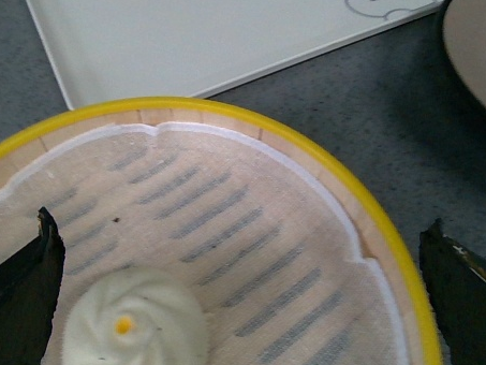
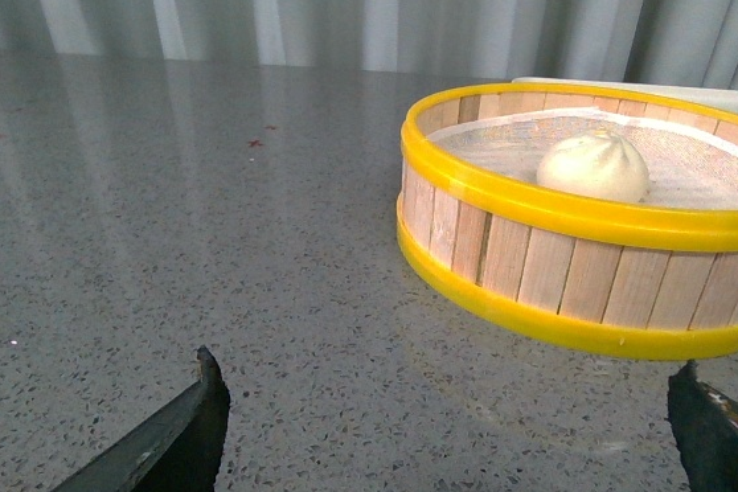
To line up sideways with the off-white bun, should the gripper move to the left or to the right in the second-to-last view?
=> left
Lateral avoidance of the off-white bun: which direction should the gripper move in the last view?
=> left
